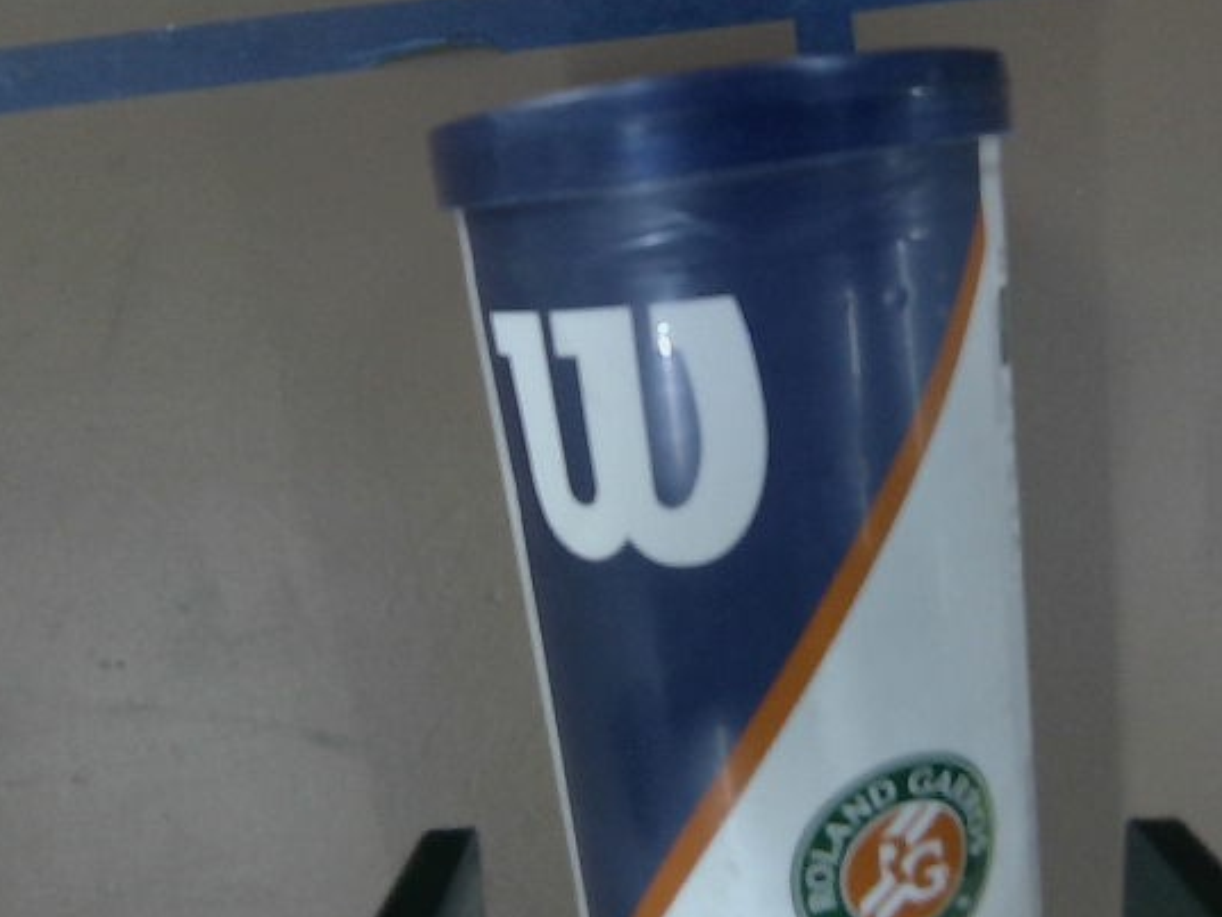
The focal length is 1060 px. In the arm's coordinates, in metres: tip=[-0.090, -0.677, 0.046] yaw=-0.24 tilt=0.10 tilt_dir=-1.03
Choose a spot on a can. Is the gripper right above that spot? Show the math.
Can: at (740, 269)
Where the gripper would land: (795, 848)
Gap right in the picture ≈ -0.010 m
Gap up in the picture ≈ 0.086 m
Picture right, in the arm's axes = (cos(yaw), sin(yaw)) = (cos(-0.24), sin(-0.24)) = (0.971, -0.238)
Picture up, in the arm's axes = (-sin(yaw), cos(yaw)) = (0.238, 0.971)
Move = gap right × picture right + gap up × picture up = -0.010 × (0.971, -0.238) + 0.086 × (0.238, 0.971) = (0.011, 0.086) m
Goal = tip + move = (-0.090, -0.677) + (0.011, 0.086) = (-0.079, -0.591) m
Length of the move = √(0.011² + 0.086²) = 0.087 m
Lined up (within 0.02 m)? 0.087 ≥ 0.02, so no
